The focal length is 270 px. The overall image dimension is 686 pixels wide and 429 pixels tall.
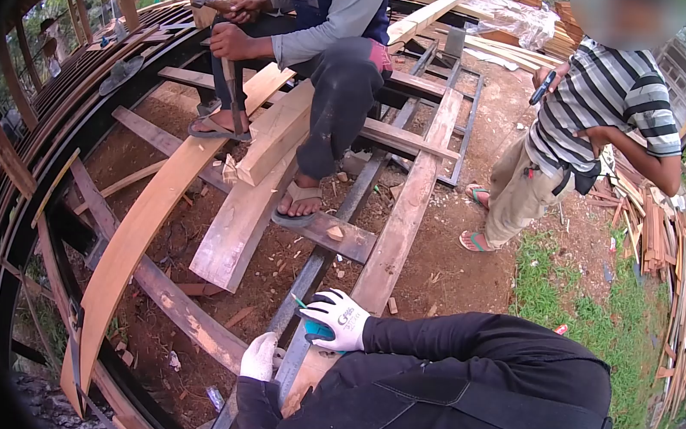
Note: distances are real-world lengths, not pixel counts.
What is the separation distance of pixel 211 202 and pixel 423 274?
1.49 m

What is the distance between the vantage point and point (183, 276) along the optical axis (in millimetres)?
1484

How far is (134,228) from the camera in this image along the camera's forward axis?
0.72 m

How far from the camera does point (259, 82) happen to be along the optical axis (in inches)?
44.25

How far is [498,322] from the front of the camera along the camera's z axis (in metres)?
0.32

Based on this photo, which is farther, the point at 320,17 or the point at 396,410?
the point at 320,17

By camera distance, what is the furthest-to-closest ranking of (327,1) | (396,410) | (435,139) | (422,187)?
(435,139)
(422,187)
(327,1)
(396,410)

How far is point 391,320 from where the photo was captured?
0.47 metres

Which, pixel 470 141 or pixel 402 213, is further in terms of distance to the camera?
pixel 470 141

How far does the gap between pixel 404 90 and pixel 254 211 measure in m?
1.00

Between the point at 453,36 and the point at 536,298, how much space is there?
2.75 metres

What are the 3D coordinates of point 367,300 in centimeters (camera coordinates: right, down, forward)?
(5.8, 21.5, 62.9)

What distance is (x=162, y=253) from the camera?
1.59 metres

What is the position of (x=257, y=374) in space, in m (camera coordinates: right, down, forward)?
(-0.175, 0.314, 0.431)

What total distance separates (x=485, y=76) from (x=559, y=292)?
2533mm

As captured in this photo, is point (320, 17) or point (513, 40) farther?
point (513, 40)

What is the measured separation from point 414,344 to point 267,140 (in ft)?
2.01

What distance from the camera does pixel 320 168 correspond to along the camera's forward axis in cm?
67.1

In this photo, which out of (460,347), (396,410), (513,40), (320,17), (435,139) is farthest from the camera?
(513,40)

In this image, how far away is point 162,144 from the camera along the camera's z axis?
37.00 inches

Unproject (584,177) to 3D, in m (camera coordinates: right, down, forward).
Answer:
(0.833, -0.110, 0.623)

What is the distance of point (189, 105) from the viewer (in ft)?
8.37

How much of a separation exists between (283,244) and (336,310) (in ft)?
3.67
